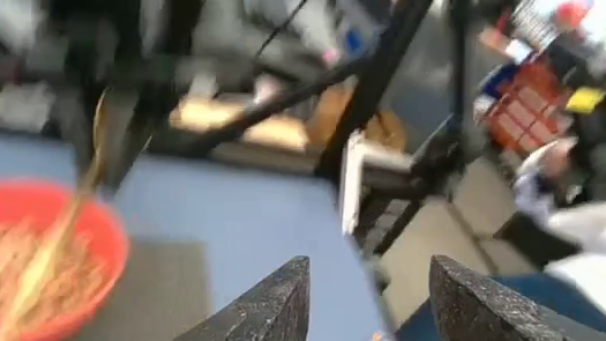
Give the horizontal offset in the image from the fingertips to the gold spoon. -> To be in line with the gold spoon, the fingertips should slide 23.9cm left.
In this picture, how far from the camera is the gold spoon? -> The gold spoon appears at a camera distance of 28.2cm.
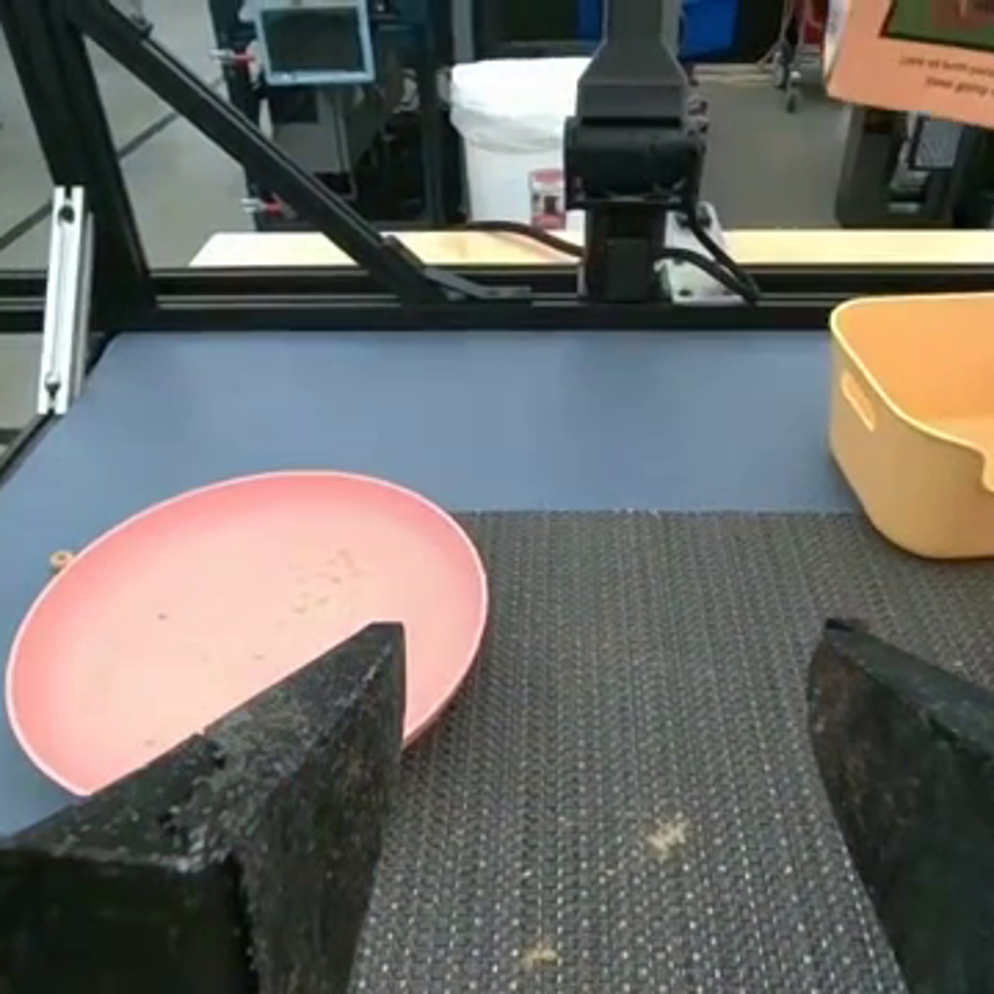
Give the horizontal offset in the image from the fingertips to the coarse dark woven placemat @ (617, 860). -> To be in line with the coarse dark woven placemat, the fingertips should slide 2.5cm right.
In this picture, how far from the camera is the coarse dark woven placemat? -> The coarse dark woven placemat appears at a camera distance of 31.2cm.
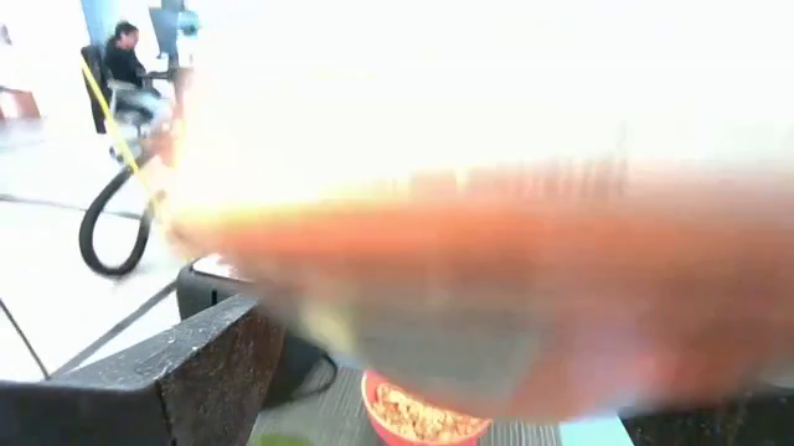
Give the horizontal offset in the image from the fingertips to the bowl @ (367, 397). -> To be in line with the bowl, the fingertips should slide 4.6cm left.
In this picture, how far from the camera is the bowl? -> The bowl appears at a camera distance of 43.4cm.
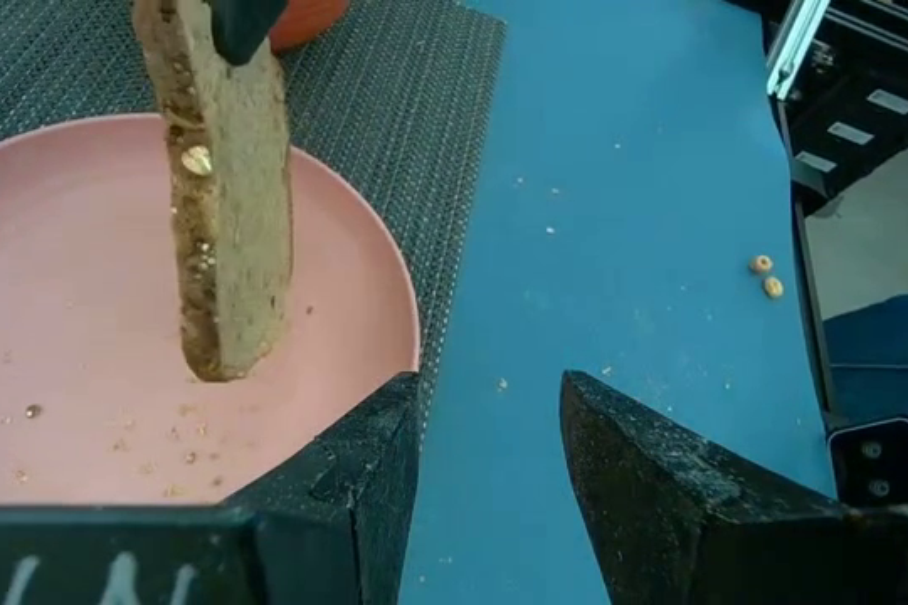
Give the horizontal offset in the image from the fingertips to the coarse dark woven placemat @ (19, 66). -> To be in line with the coarse dark woven placemat, the fingertips should slide 22.0cm left.
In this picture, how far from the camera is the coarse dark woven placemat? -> The coarse dark woven placemat appears at a camera distance of 26.5cm.
